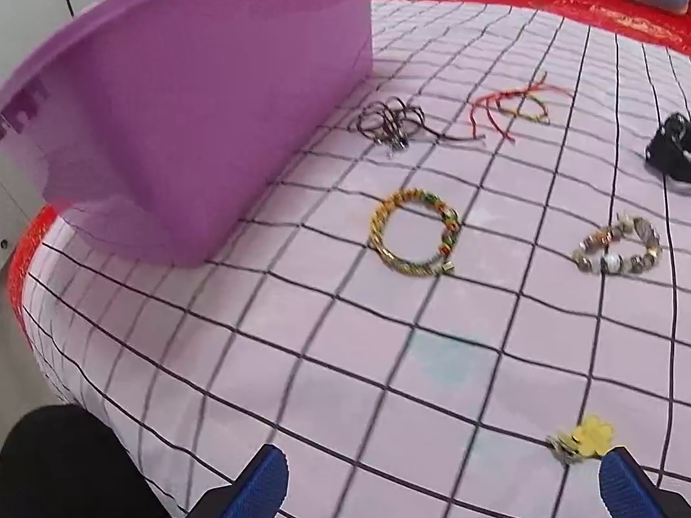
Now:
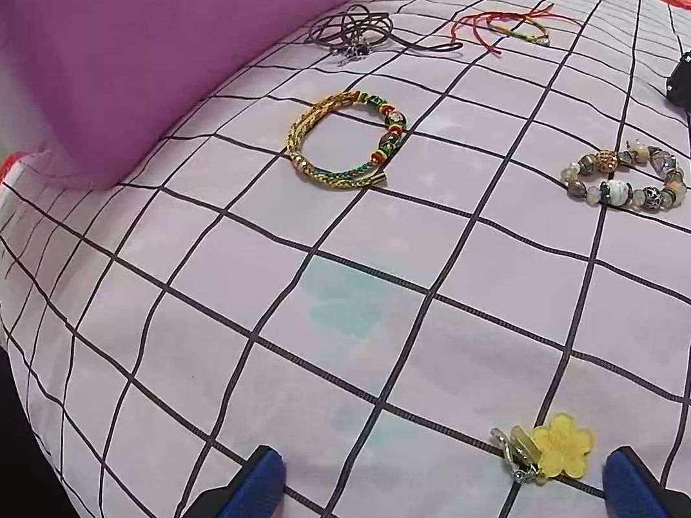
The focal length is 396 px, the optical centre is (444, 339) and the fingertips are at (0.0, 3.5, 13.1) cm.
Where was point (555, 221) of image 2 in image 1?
[572, 291]
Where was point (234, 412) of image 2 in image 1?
[376, 441]
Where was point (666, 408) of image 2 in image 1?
[658, 405]
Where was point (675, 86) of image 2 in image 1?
[653, 154]
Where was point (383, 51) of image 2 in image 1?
[419, 142]
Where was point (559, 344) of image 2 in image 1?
[584, 374]
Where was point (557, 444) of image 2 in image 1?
[590, 435]
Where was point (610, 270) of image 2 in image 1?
[611, 322]
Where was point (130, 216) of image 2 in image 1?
[240, 295]
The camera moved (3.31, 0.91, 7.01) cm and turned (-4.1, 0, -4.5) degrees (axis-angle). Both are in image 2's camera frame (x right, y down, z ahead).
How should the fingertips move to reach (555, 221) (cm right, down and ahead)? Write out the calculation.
In image 1: (572, 291)
Lens distortion: too large to triangulate
Depth by eye ≈ 14.6 cm
Right of the camera ≈ 4.3 cm
Down from the camera ≈ -4.6 cm
From the fingertips = (right, down, depth) - fingertips = (4.3, -4.6, 14.6) - (0.0, 3.5, 13.1) = (4.3, -8.1, 1.5) cm
If I closed now, would that point be between the fingertips? no
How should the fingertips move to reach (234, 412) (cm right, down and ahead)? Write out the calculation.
In image 1: (376, 441)
Lens distortion: too large to triangulate
Depth by eye ≈ 11.2 cm
Right of the camera ≈ -6.7 cm
Down from the camera ≈ 2.3 cm
From the fingertips = (right, down, depth) - fingertips = (-6.7, 2.3, 11.2) - (0.0, 3.5, 13.1) = (-6.7, -1.2, -1.9) cm
If I closed now, would that point be between the fingertips? no
